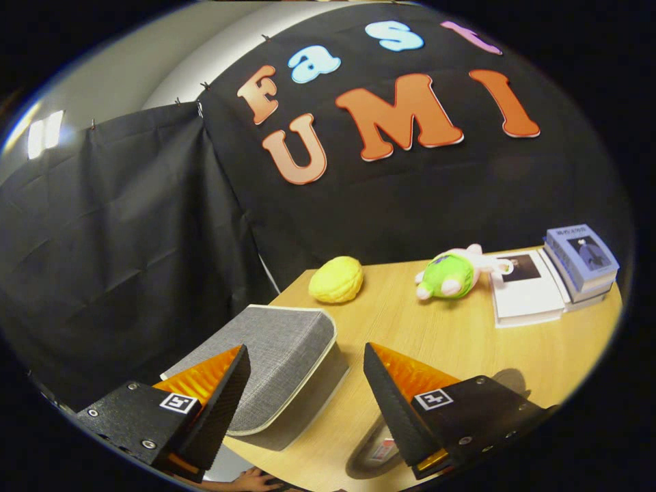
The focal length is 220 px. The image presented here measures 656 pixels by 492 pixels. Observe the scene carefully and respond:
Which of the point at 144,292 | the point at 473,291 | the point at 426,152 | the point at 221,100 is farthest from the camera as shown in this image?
the point at 221,100

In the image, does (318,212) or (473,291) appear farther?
(318,212)

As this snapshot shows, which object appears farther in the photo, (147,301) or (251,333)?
(147,301)

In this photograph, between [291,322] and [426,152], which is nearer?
[291,322]

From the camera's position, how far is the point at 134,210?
73.7cm

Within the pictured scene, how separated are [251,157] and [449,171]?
86.5cm

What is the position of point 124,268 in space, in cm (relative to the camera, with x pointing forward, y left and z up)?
(66.5, 87.0, -10.3)

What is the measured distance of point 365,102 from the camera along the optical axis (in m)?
0.628

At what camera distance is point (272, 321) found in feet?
1.111

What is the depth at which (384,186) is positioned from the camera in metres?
0.750

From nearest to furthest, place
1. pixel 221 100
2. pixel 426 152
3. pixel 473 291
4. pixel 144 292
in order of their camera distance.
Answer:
pixel 473 291
pixel 426 152
pixel 144 292
pixel 221 100

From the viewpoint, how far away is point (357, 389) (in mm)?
319

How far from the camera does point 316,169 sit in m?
0.850

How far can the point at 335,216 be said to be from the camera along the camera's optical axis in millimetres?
905

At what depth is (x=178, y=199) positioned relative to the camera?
2.892 ft

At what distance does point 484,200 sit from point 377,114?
0.481m

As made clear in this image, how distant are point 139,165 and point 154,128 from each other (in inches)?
11.58

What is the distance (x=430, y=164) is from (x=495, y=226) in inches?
12.72

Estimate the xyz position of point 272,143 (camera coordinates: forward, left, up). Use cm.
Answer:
(88.4, 23.7, 53.2)

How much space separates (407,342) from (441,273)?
180mm

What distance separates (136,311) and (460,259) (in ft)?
3.808

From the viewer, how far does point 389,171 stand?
0.716 m

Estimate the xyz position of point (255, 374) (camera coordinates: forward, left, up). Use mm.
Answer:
(223, 85, -181)
